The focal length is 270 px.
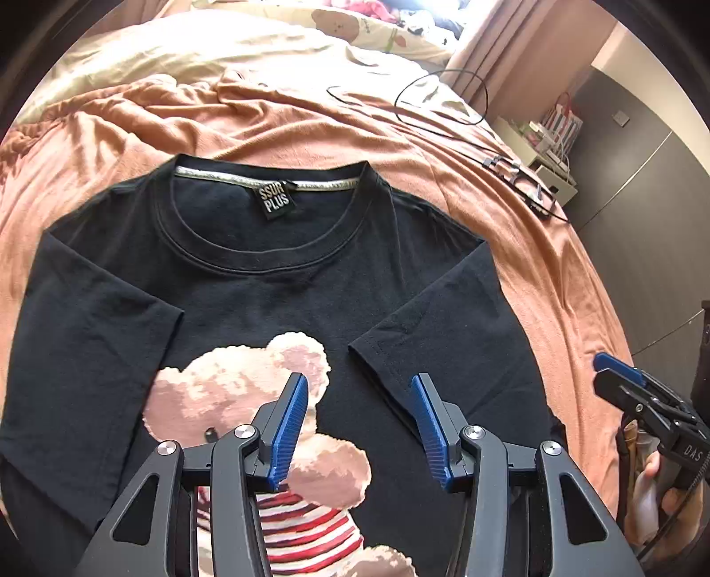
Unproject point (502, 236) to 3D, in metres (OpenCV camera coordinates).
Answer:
(0.182, -0.089, 0.297)

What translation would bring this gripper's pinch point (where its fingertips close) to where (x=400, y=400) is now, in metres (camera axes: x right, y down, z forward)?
(0.032, 0.030, 0.054)

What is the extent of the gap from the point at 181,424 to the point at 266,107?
0.34 m

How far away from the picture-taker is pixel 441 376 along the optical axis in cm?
19.9

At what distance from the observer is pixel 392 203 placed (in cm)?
24.9

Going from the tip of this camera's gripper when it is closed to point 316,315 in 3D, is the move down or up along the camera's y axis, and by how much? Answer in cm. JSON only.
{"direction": "up", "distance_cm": 2.9}

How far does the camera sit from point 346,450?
161 mm

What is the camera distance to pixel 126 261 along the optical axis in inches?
6.17

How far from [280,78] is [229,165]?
32.9 cm

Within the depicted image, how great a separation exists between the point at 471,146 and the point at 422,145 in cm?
14.7

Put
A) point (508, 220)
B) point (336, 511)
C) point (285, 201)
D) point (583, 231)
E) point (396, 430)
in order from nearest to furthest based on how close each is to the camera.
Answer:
point (336, 511), point (396, 430), point (285, 201), point (508, 220), point (583, 231)

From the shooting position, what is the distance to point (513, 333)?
0.758 feet

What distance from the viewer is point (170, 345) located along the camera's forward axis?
155mm

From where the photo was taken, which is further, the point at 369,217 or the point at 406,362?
the point at 369,217

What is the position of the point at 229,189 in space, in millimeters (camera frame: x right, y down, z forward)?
(-107, -100, 198)

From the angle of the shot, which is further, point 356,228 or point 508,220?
point 508,220

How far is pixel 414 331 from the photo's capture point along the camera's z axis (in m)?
0.21

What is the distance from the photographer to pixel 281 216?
0.21 meters

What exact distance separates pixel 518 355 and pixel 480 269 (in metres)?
0.09

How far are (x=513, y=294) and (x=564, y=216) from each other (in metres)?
0.24

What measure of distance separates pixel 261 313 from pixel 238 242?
0.200ft

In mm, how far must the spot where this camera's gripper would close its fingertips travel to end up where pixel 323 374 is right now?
57

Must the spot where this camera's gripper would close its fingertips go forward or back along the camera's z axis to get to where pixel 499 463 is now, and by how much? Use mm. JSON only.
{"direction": "back", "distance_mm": 70}

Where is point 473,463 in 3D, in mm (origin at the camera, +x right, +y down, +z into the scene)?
(35, 47, 67)

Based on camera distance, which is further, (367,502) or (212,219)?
(212,219)

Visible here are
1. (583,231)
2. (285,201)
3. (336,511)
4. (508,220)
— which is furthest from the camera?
(583,231)

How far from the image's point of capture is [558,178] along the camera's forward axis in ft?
2.78
